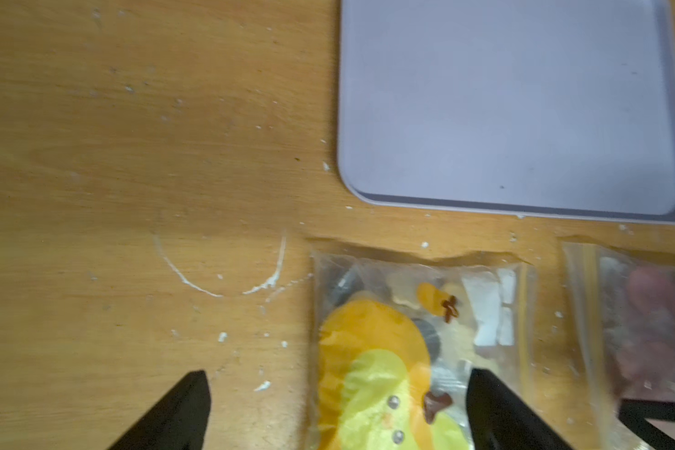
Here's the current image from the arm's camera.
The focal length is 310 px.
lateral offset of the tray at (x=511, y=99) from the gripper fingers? Right: 17.9 cm
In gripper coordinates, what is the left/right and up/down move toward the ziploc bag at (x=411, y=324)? Right: 5.5 cm, down: 7.3 cm
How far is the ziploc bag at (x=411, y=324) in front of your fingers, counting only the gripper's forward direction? 9.6 cm
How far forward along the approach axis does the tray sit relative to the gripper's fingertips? 25.9 cm
